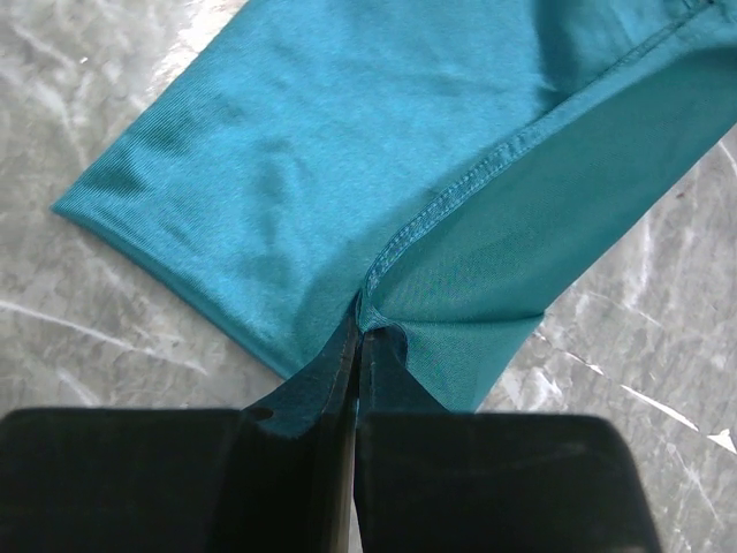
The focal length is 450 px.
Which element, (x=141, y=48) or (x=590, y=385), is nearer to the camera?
(x=141, y=48)

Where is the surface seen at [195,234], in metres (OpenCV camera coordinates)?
(-0.064, -0.014, 0.159)

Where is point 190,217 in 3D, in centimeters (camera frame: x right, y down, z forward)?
(-6.5, -2.0, 15.8)

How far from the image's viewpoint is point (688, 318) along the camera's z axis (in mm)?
233

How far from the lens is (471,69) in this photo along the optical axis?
18.1 cm

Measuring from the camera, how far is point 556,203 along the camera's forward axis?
7.10 inches

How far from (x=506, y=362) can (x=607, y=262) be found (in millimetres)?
71

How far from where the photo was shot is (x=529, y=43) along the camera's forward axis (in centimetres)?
18.6

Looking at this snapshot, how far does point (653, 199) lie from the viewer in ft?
0.70

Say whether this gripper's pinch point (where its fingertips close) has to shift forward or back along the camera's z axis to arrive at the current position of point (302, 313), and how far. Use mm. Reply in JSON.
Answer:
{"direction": "forward", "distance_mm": 24}

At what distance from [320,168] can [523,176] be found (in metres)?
0.08

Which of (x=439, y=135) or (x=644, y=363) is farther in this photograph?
(x=644, y=363)

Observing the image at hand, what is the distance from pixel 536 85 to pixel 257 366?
16.2cm

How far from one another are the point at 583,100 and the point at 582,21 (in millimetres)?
34

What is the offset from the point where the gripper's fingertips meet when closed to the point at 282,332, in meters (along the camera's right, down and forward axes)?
(-0.030, 0.004, 0.022)

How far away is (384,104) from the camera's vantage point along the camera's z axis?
0.571 ft

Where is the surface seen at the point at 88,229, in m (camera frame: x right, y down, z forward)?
(-0.098, -0.015, 0.153)

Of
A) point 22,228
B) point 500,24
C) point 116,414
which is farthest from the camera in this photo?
point 500,24

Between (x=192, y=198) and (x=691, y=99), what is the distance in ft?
0.70

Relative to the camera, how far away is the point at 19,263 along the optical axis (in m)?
0.15

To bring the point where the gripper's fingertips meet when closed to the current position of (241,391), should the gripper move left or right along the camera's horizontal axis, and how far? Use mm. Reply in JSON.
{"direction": "left", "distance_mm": 47}

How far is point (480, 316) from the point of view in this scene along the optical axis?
0.555ft

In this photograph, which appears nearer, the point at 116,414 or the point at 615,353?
the point at 116,414

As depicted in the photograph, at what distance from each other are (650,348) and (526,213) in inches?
4.56

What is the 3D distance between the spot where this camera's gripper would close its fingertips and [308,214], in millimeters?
50

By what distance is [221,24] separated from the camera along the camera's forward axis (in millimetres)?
156

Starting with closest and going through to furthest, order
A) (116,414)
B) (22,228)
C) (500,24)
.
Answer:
(116,414), (22,228), (500,24)
